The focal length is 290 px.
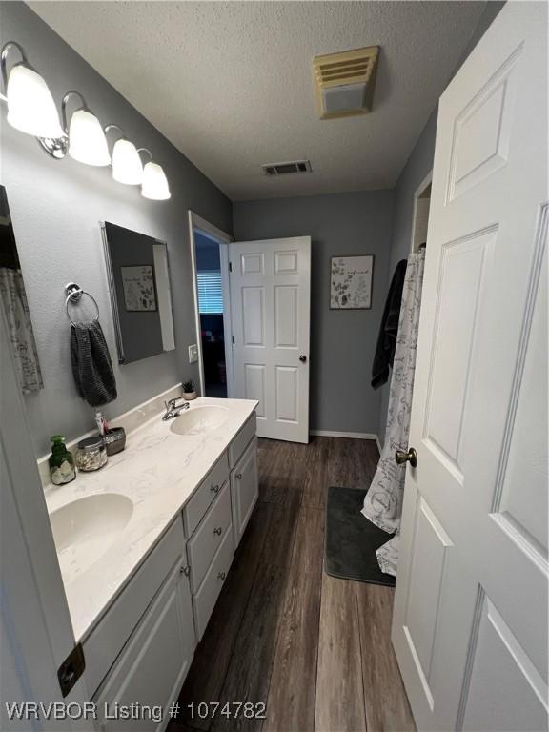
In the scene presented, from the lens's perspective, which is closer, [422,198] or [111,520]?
[111,520]

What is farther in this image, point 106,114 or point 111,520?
point 106,114

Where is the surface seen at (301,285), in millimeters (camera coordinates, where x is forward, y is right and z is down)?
(2662, 252, -746)

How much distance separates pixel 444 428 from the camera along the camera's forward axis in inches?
32.3

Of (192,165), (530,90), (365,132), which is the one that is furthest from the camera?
(192,165)

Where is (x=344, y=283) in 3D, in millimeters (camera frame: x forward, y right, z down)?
(2807, 684, -805)

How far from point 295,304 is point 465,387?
2.12m

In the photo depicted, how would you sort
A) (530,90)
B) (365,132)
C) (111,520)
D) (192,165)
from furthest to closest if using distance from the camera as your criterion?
(192,165) > (365,132) > (111,520) > (530,90)

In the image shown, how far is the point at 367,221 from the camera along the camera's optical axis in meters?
2.68

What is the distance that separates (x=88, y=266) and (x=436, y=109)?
1915 mm

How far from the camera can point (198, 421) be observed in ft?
5.83

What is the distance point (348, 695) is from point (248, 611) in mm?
501

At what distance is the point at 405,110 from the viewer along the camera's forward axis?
1.52 meters

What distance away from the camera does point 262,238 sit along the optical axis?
2.90 m

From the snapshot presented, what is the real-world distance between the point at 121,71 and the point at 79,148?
50cm

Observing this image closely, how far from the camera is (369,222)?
267cm

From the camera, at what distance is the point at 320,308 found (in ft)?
9.52

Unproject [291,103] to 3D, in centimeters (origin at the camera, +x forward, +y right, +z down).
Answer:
(146, 8, -133)

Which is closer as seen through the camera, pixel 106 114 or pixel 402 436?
pixel 106 114

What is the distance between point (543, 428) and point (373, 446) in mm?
2600

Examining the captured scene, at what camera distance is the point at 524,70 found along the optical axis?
520mm

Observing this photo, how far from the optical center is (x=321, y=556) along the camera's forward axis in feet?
5.50

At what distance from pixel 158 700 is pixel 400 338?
190cm
